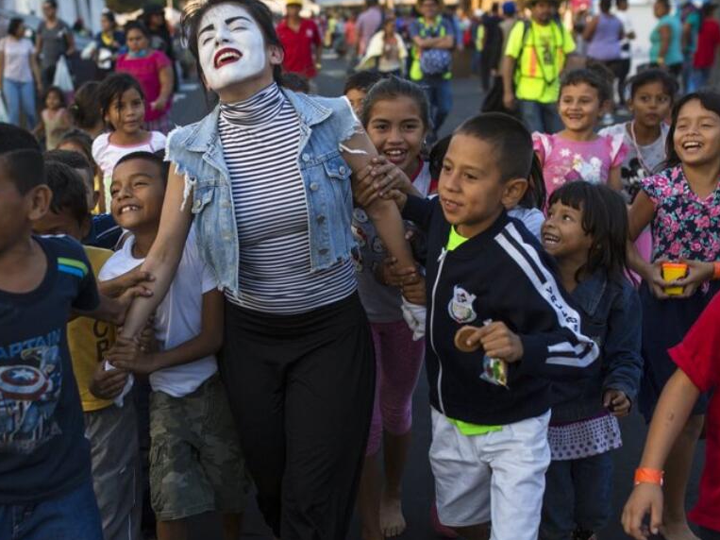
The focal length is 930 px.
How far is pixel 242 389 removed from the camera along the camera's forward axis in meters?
3.16

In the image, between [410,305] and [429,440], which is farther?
[429,440]

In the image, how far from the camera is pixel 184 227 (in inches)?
121

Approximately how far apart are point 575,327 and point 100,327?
1.62 m

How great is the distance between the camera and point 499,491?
2.98 meters

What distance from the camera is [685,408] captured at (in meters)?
2.70

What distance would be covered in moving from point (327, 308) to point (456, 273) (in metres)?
0.44

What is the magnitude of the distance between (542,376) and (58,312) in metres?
1.42

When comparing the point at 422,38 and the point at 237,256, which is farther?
the point at 422,38

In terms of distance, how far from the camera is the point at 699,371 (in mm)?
2702

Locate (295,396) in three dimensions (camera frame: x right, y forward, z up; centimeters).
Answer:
(-22, 311, -42)

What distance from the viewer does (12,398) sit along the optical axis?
237 cm

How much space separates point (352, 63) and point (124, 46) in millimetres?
11137

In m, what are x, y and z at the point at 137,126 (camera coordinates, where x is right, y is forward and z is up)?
(-1.30, 5.38, 0.83)

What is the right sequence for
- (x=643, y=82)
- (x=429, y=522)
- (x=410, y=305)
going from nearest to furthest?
(x=410, y=305), (x=429, y=522), (x=643, y=82)

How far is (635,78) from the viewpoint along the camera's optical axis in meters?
5.14

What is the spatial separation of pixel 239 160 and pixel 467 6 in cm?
5891

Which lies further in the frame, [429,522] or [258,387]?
[429,522]

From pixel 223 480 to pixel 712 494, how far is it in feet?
5.34

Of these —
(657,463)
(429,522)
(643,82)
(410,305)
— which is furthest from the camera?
(643,82)

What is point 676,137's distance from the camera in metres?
3.98

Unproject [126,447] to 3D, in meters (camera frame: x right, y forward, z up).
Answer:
(-0.85, 3.32, -0.65)

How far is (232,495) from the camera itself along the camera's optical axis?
11.1ft
